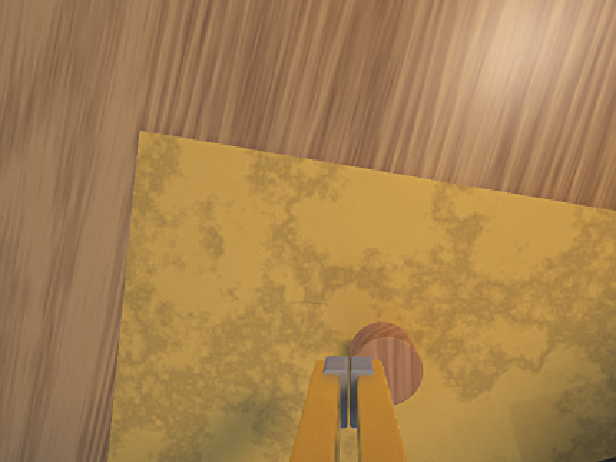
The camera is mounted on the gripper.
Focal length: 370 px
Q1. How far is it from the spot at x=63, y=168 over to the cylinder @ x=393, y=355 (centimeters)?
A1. 22cm.

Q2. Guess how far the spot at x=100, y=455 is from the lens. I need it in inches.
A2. 10in.

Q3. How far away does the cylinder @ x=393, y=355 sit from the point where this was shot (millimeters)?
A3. 193mm.

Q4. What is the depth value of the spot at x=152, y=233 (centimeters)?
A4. 23cm.

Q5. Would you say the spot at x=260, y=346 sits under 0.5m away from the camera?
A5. Yep.

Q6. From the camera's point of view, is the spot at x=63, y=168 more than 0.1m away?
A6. Yep.

